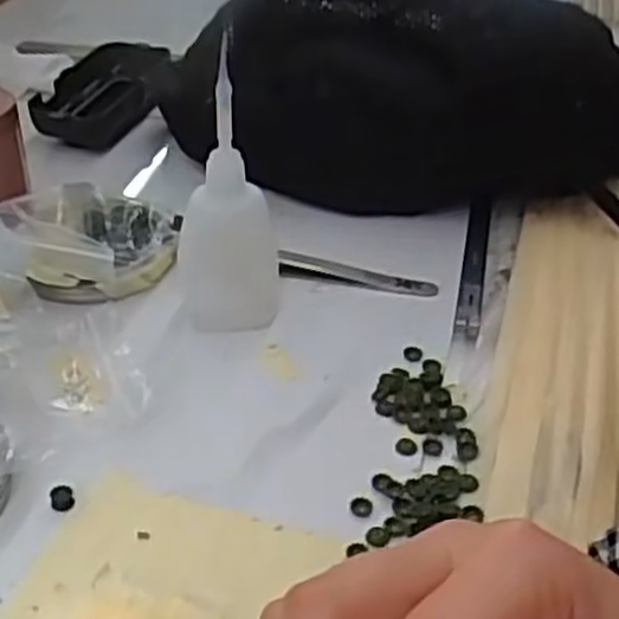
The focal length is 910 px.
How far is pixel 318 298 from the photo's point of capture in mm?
434

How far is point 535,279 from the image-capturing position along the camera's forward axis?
0.441 metres

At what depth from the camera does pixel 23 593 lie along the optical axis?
29.5cm

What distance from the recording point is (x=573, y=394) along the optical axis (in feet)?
1.219

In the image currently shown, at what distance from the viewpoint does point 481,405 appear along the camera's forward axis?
373 mm

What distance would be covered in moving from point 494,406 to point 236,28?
245mm

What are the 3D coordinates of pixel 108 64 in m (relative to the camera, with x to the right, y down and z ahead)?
(-0.133, -0.161, 0.603)

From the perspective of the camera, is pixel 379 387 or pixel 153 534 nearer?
pixel 153 534

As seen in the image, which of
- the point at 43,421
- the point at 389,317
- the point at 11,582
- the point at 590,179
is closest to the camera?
the point at 11,582

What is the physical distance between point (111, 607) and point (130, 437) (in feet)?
0.328

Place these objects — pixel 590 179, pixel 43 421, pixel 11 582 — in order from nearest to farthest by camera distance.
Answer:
pixel 11 582 < pixel 43 421 < pixel 590 179

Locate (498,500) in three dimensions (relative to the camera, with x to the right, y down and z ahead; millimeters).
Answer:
(69, 70, 332)

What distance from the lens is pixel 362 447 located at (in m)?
0.356

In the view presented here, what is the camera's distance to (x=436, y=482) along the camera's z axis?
1.111ft

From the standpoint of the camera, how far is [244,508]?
0.328 metres

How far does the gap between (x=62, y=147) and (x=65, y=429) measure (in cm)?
25.0

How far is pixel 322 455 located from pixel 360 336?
7.8cm

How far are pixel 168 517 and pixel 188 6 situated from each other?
76.5 centimetres

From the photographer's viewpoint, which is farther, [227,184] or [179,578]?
[227,184]

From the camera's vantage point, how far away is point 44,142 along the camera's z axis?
0.544m

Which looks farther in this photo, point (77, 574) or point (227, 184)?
point (227, 184)

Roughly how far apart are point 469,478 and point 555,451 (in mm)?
37

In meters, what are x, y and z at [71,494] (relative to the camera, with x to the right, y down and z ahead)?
(-0.087, 0.067, 0.325)
